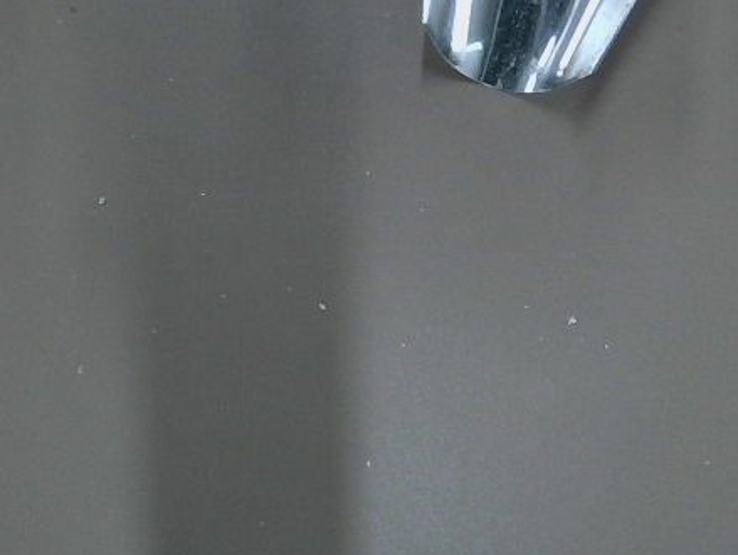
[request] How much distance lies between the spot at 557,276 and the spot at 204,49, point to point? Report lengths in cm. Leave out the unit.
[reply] 17.4
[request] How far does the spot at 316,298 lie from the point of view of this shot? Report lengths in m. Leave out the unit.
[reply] 0.331
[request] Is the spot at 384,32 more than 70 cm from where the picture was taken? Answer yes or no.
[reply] no
